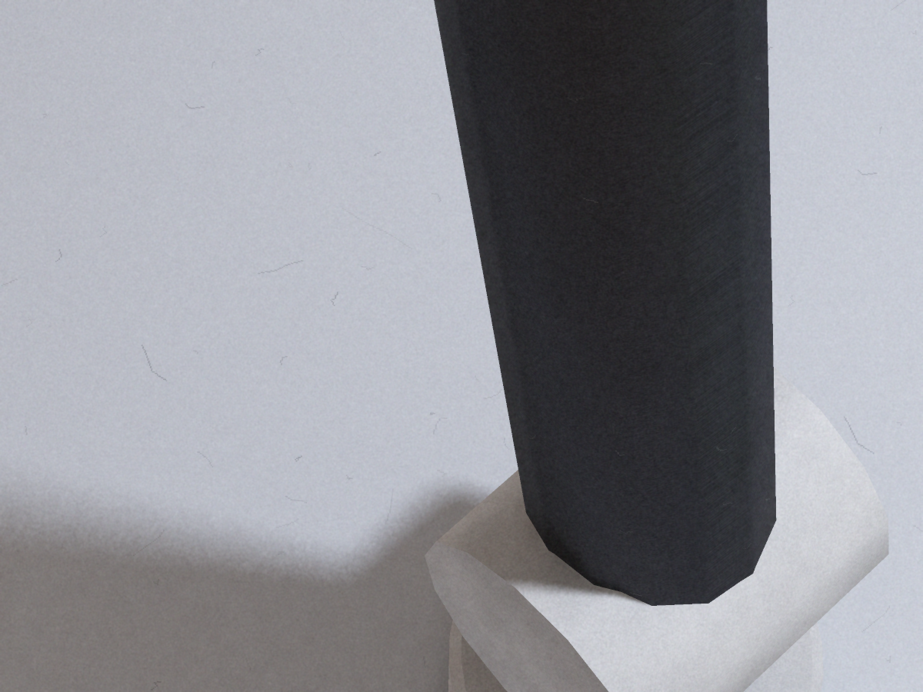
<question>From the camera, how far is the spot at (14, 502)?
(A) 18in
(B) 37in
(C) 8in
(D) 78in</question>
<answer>B</answer>
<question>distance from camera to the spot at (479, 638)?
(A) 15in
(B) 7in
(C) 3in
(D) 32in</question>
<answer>D</answer>
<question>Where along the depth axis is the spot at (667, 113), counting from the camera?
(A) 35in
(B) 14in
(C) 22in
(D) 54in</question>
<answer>C</answer>
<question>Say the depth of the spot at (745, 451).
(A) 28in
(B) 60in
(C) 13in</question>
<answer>A</answer>
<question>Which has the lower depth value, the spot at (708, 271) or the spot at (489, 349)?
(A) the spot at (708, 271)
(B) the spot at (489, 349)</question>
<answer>A</answer>
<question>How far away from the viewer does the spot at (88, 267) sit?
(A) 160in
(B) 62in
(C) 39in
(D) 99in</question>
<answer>C</answer>
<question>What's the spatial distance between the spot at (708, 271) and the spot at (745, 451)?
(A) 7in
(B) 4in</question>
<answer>B</answer>
